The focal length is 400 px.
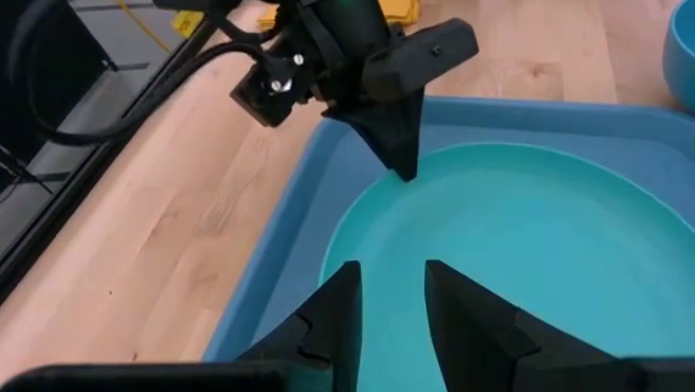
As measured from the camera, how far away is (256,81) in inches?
9.05

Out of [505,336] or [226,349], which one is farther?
[226,349]

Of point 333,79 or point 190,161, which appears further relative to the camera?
point 190,161

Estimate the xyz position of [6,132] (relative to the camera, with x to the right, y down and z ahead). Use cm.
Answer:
(-163.5, -30.3, 190.0)

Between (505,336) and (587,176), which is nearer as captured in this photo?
(505,336)

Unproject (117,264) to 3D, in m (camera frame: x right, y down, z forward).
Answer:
(-0.216, 0.064, 0.370)

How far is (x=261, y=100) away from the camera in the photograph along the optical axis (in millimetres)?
233

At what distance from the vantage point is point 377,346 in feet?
0.864

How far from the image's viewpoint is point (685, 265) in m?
0.243

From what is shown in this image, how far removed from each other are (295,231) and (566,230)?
21.5 cm

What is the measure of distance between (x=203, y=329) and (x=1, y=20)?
2.382m

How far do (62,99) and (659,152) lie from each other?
2.648m

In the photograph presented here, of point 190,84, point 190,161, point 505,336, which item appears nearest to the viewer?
point 505,336

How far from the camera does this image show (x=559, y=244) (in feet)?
0.923

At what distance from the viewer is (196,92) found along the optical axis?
0.526 metres

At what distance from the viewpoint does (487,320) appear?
0.229 feet

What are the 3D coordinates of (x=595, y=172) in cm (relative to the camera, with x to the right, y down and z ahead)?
(18.0, -1.7, 28.3)

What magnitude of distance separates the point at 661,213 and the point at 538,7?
1.133 feet

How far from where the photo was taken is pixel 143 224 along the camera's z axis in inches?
15.59

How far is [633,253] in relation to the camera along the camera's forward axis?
26.2 centimetres

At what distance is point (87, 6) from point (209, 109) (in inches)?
139.66

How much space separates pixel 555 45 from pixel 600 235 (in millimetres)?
266

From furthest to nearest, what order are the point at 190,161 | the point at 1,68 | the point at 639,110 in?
the point at 1,68 → the point at 190,161 → the point at 639,110
